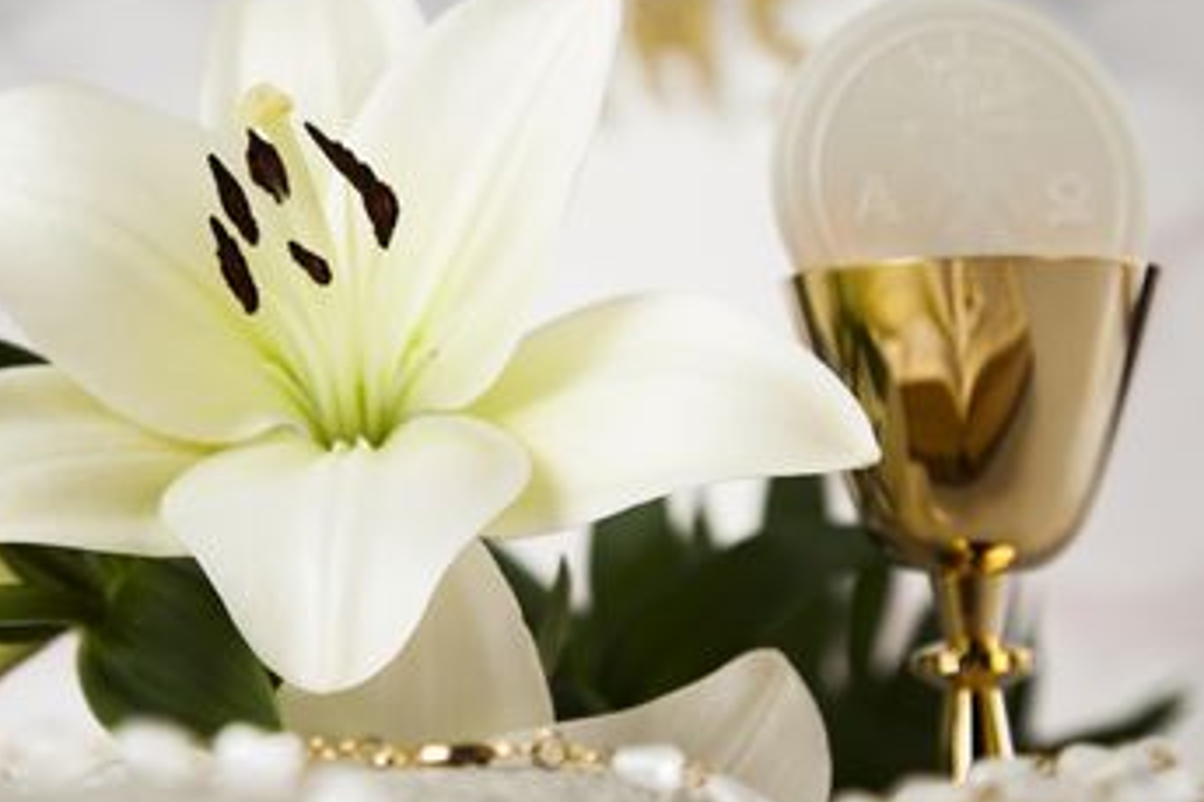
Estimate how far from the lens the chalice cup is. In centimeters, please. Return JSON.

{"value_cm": 68.7}

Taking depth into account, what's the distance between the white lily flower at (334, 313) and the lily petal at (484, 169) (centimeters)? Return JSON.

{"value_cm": 4.0}

